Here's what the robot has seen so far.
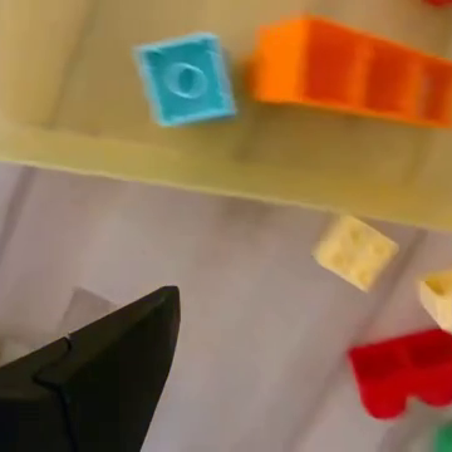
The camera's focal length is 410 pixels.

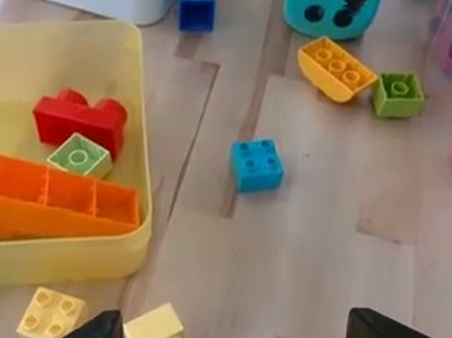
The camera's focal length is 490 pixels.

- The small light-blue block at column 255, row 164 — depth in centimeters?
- 35.3cm
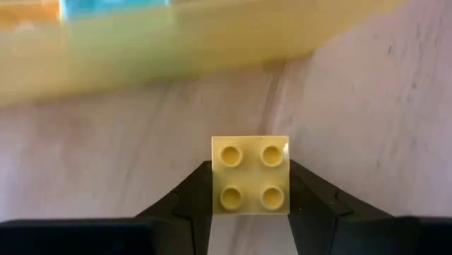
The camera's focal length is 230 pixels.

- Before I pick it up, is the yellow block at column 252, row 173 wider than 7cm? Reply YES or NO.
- NO
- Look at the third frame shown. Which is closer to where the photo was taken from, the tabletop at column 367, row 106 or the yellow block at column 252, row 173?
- The yellow block
